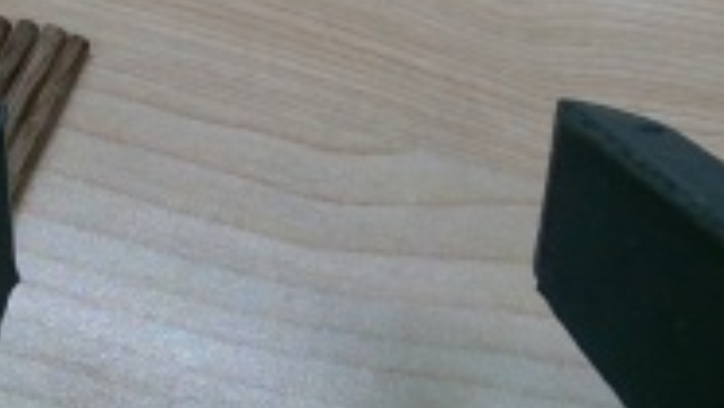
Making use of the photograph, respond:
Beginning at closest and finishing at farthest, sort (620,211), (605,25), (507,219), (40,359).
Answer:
(620,211), (40,359), (507,219), (605,25)

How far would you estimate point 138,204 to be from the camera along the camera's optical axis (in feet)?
0.461

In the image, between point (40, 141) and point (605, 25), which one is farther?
point (605, 25)

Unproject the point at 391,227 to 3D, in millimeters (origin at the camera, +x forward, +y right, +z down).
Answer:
(147, 4, 4)

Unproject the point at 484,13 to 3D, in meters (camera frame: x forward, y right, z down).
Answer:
(0.171, 0.024, -0.038)

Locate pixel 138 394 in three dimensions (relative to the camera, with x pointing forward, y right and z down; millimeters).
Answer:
(128, -34, 29)

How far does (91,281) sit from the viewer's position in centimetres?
13.3

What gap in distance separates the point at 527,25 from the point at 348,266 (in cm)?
6.4

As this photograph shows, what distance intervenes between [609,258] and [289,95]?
78 millimetres

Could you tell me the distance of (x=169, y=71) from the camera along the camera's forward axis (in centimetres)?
15.3

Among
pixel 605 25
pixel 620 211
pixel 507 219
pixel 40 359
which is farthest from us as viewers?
pixel 605 25

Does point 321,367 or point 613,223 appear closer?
point 613,223

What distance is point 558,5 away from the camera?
17.5cm

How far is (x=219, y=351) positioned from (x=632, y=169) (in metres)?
0.071

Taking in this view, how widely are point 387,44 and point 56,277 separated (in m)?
0.076

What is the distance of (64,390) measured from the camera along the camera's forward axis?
0.412 ft

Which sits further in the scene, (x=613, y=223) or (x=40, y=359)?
(x=40, y=359)

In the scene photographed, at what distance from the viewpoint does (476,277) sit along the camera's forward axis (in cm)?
14.6

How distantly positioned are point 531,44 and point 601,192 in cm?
8.4

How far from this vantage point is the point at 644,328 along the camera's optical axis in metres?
0.087

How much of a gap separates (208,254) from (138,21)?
0.050m

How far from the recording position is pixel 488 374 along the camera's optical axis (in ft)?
0.456

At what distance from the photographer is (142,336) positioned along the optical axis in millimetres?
131
